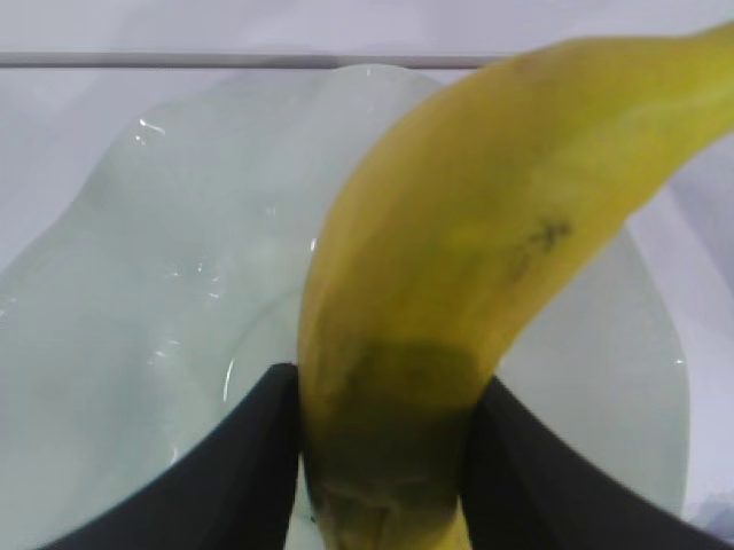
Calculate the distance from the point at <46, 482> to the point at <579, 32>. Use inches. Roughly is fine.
11 inches
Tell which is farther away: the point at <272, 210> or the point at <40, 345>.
The point at <272, 210>
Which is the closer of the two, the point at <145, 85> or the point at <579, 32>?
The point at <145, 85>
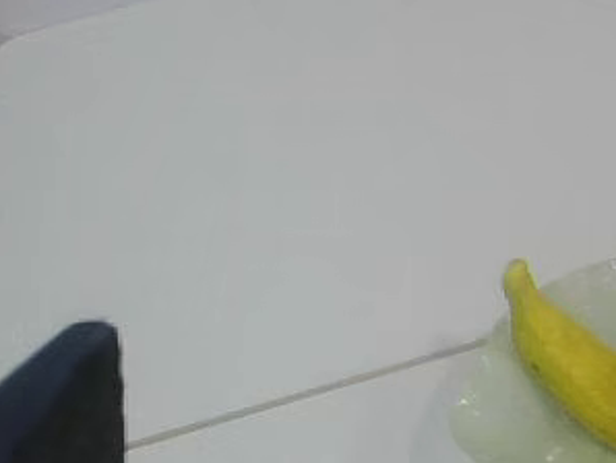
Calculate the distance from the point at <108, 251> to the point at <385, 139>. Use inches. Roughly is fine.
9 inches
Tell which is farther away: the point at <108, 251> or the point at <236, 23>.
The point at <236, 23>
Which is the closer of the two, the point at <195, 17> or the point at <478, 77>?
The point at <478, 77>
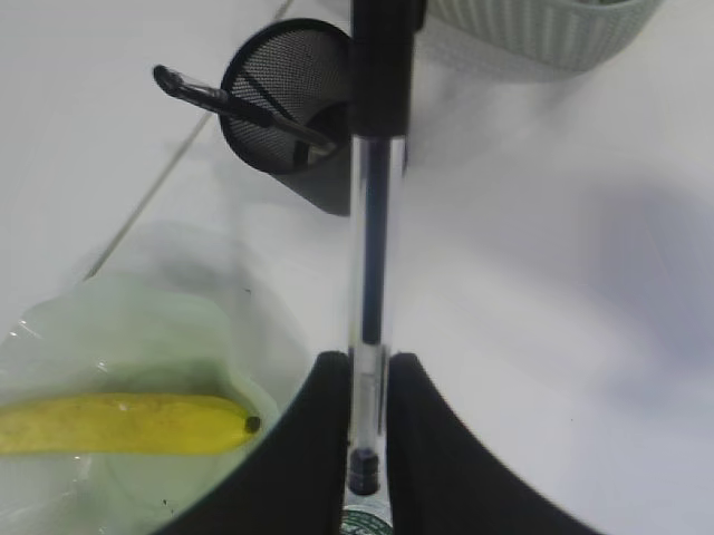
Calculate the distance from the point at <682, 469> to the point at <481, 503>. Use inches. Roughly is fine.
11 inches
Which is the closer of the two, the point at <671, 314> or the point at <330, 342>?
The point at <671, 314>
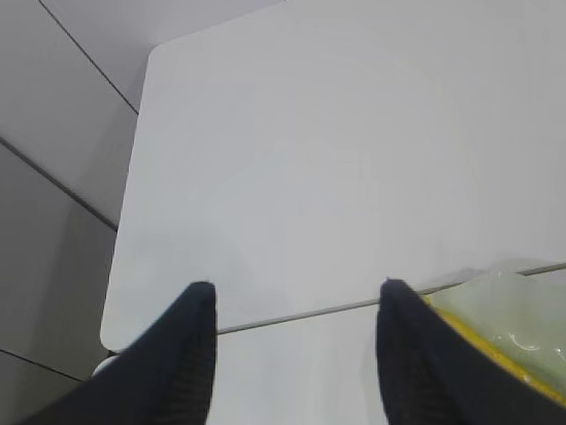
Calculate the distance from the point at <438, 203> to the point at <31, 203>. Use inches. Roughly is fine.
40 inches
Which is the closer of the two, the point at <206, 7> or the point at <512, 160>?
The point at <512, 160>
